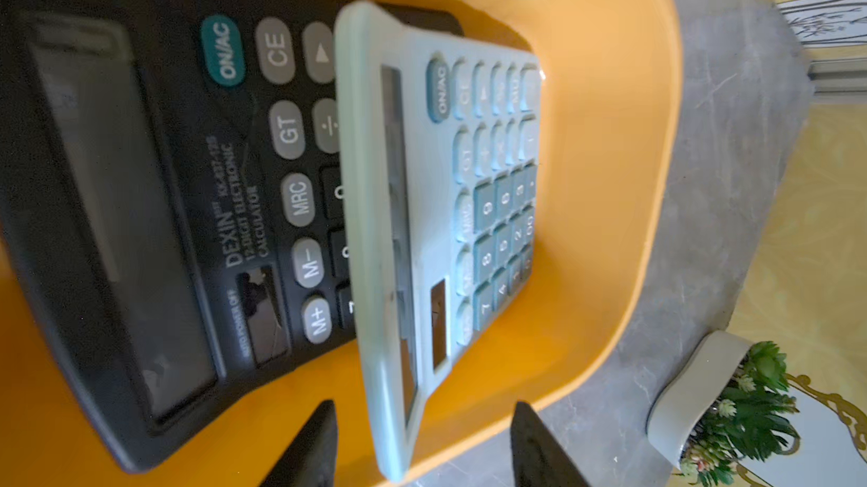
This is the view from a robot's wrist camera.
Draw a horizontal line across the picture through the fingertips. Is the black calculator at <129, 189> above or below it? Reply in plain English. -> In the picture, the black calculator at <129, 189> is above the fingertips.
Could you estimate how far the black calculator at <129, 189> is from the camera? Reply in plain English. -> Looking through the camera, the black calculator at <129, 189> is about 8.4 cm away.
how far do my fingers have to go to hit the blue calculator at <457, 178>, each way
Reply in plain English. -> In the tool frame, the blue calculator at <457, 178> is offset from the fingertips by 1.4 cm right, 4.4 cm up and 5.7 cm forward.
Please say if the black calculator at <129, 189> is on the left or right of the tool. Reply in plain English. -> The side of the gripper that the black calculator at <129, 189> is on is the left.
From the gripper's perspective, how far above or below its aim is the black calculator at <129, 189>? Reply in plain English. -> In the end effector frame, the vertical misalignment between the approach axis and the black calculator at <129, 189> is 5.7 cm up.
